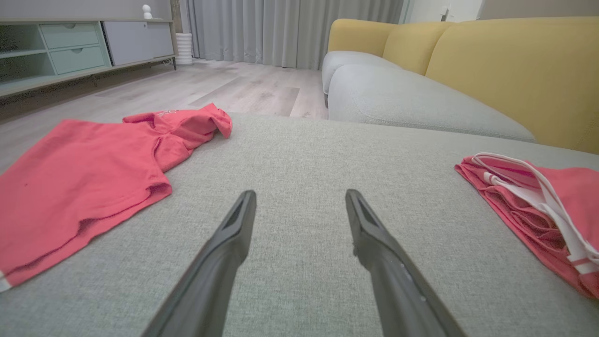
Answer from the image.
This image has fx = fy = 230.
The point at x=73, y=25 is it farther from camera than the point at x=298, y=74?
A. Yes B. No
Answer: B
Can you tell me which is farther away, the point at x=273, y=65 or the point at x=129, y=69?
A. the point at x=129, y=69 B. the point at x=273, y=65
Answer: B
how far away is the point at x=266, y=147 from the camera in this shot
A. 0.07 m B. 0.32 m C. 0.15 m
Answer: B
Which has the larger depth value, the point at x=44, y=113 or the point at x=298, y=65?
A. the point at x=44, y=113 B. the point at x=298, y=65
Answer: B
Give me the direct distance from the point at x=129, y=69 to the point at x=73, y=25.
A. 0.67 m B. 1.10 m
Answer: B
